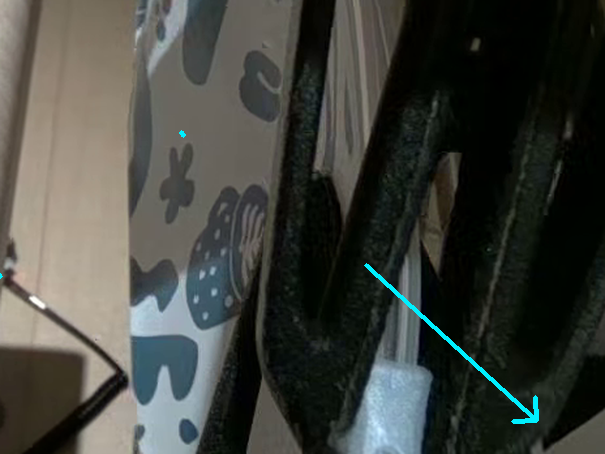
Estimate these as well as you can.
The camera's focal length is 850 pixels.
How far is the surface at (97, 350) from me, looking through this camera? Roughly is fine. Estimated at 102 centimetres.
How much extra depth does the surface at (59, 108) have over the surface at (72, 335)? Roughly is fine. The surface at (59, 108) is 22 centimetres farther back.
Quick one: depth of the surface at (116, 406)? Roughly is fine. 100 centimetres from the camera.
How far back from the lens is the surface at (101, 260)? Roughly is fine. The depth is 112 centimetres.
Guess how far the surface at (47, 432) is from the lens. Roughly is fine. That's 96 centimetres.
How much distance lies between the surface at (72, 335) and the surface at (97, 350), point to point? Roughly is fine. Best guess: 4 centimetres.
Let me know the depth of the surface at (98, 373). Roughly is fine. I'd say 101 centimetres.
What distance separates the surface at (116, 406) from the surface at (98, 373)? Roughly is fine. Estimated: 5 centimetres.
